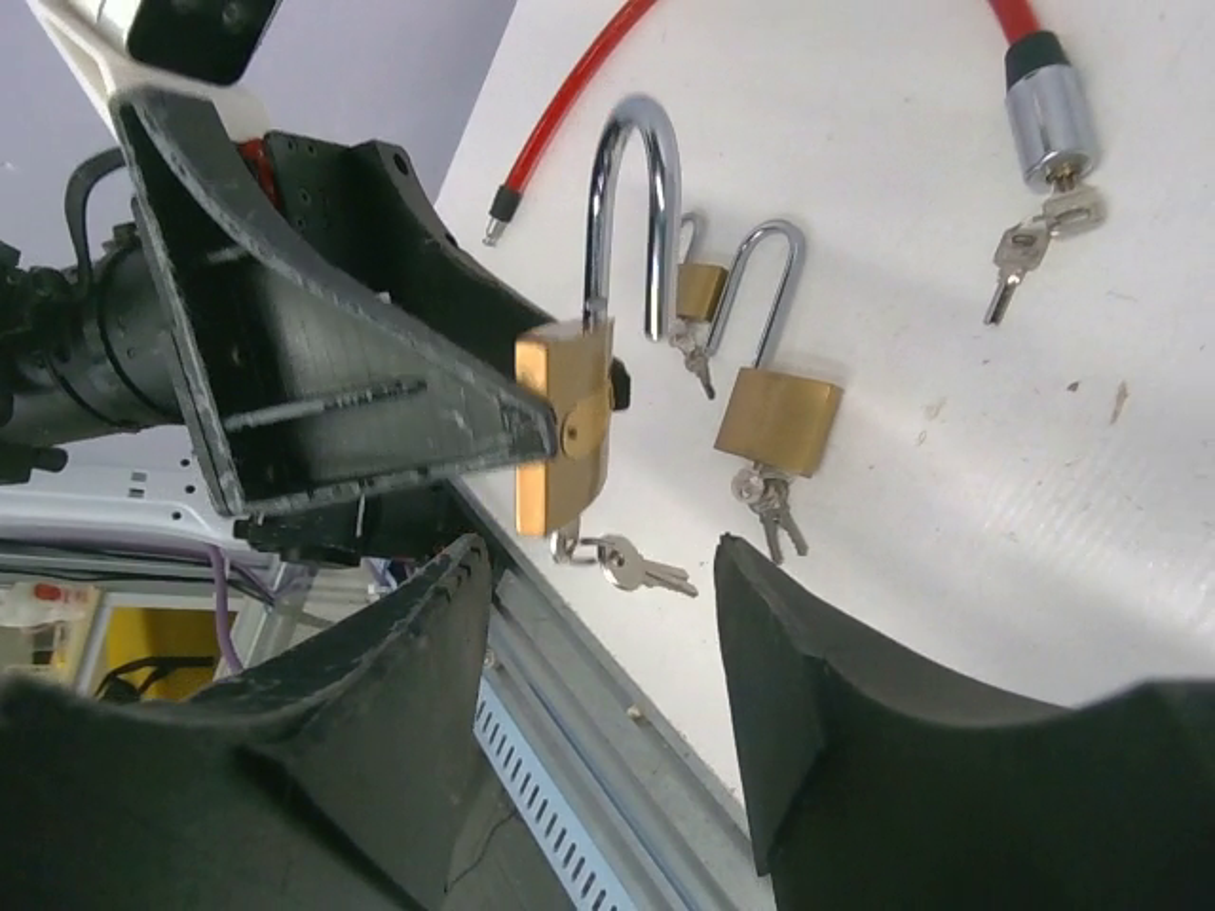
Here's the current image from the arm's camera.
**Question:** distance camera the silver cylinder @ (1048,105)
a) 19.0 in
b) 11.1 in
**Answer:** b

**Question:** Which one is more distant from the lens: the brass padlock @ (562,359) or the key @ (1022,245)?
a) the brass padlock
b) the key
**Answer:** b

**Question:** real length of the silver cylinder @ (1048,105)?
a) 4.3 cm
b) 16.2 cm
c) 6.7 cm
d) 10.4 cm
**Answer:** a

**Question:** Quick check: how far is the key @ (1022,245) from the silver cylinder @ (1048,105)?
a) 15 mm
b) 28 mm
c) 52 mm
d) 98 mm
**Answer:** c

